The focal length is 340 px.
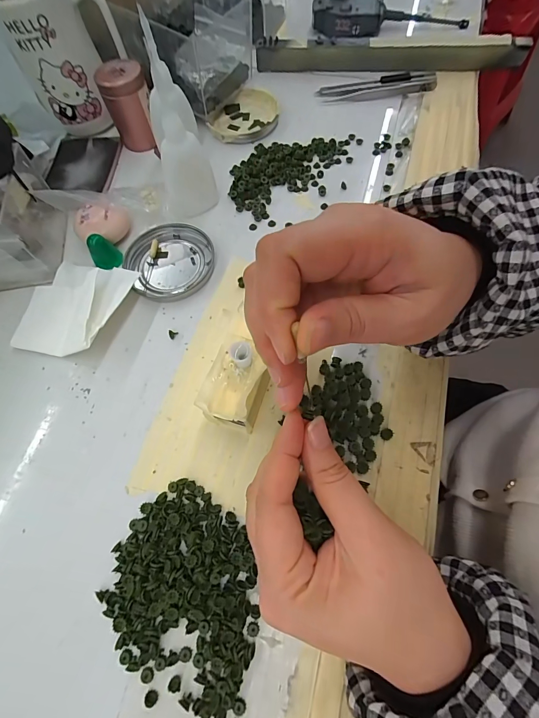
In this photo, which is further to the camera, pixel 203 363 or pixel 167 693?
pixel 203 363

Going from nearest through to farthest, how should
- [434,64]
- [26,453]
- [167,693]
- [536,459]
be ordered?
1. [167,693]
2. [536,459]
3. [26,453]
4. [434,64]

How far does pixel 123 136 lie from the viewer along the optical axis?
1.193 feet

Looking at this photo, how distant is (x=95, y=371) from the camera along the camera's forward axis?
10.62 inches

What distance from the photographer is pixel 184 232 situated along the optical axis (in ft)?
1.05

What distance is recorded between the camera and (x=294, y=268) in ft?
0.40

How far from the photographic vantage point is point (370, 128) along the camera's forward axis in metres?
0.36

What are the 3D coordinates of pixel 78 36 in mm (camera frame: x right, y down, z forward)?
(-183, -310, 328)

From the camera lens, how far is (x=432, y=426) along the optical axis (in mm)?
237

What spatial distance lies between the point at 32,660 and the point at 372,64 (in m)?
0.61

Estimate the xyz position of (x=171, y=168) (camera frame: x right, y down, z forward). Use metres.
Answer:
(-0.083, -0.162, 0.291)

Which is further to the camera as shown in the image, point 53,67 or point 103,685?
point 53,67

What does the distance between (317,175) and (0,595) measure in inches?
16.23

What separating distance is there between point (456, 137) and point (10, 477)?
18.93 inches

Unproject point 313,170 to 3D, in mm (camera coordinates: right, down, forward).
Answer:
(44, -189, 342)

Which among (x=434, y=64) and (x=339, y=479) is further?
(x=434, y=64)

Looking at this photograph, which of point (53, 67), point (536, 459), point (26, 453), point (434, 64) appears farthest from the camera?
point (434, 64)

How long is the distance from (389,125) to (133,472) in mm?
413

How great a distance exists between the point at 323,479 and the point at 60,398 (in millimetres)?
215

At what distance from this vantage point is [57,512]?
231mm

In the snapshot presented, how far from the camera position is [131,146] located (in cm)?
37.3

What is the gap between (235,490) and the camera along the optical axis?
0.23 m

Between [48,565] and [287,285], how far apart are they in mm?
236
